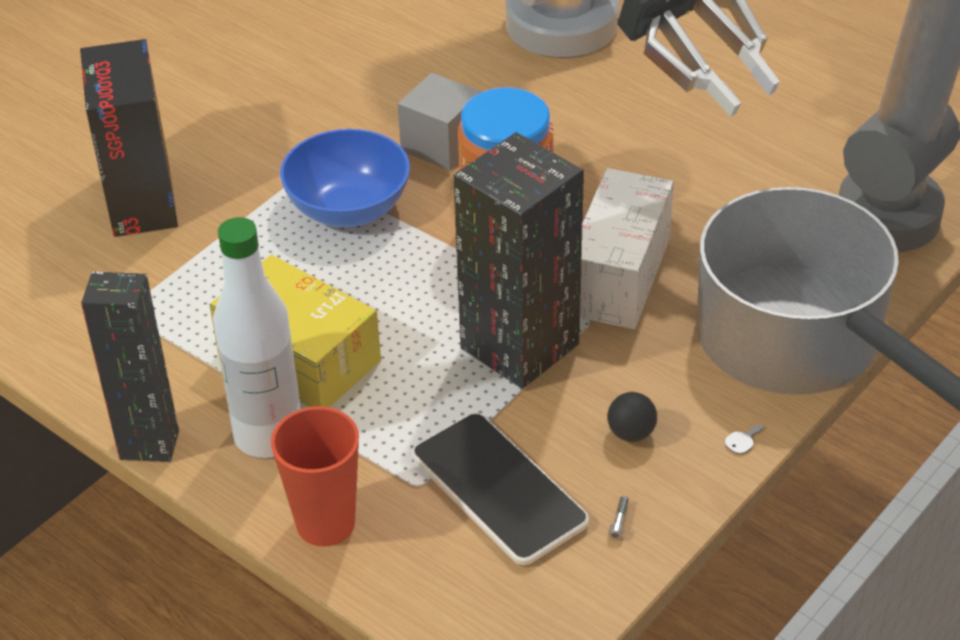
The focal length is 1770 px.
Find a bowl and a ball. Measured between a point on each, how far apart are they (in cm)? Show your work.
Bowl: pixel (345, 176), depth ≈ 175.7 cm
Ball: pixel (632, 416), depth ≈ 148.2 cm
Gap across the image ≈ 34.3 cm
Depth gap = 175.7 - 148.2 = 27.5 cm
Total distance = √(gap across the image² + depth gap²) = √(34.3² + 27.5²) = 44.0 cm
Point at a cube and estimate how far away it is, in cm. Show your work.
Pixel: (433, 120)
Edge pixels: (419, 158), (446, 78)
Apparent span = √((446 - 419)² + (158 - 78)²) = 84 px
Actual span ≈ 8.4 cm
Depth = focal length × actual span / apparent span = 1770 × 8.4 / 84 = 177.0 cm
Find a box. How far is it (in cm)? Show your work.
Pixel: (131, 365)
Edge pixels: (98, 373), (164, 360)
Apparent span = √((164 - 98)² + (373 - 360)²) = 67 px
Actual span ≈ 5.4 cm
Depth = focal length × actual span / apparent span = 1770 × 5.4 / 67 = 142.7 cm
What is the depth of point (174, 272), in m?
1.672
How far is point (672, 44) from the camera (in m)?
1.596
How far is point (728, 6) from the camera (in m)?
1.619
